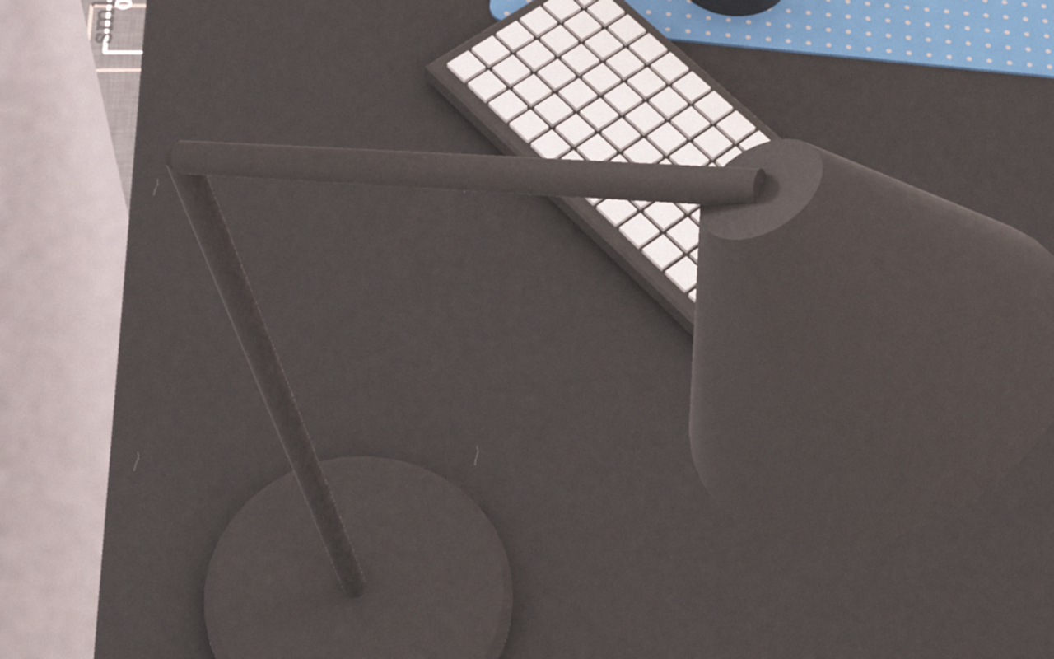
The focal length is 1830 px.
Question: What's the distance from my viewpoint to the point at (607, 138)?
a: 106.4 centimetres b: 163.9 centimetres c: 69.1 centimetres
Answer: a

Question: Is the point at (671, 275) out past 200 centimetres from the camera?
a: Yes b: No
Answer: b

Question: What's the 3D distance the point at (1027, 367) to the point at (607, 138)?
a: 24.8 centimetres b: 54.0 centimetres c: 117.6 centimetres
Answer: b

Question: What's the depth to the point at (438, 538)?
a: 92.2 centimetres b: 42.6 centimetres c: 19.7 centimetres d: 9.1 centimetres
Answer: a

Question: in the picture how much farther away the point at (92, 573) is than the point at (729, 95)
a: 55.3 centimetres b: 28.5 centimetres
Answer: a

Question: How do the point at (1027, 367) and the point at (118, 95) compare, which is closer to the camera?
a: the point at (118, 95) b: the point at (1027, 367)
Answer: b

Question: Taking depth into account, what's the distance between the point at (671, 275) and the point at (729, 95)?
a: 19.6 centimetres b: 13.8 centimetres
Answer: b

